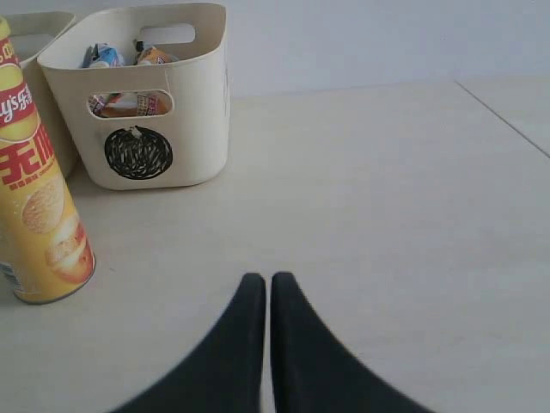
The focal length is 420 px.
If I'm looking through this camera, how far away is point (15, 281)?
~13.1 in
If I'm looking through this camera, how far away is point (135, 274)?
~14.4 in
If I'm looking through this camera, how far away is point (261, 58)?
~25.2 in
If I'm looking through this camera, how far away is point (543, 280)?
~13.4 in
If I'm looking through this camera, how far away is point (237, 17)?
~23.8 in
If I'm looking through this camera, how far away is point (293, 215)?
~16.6 in
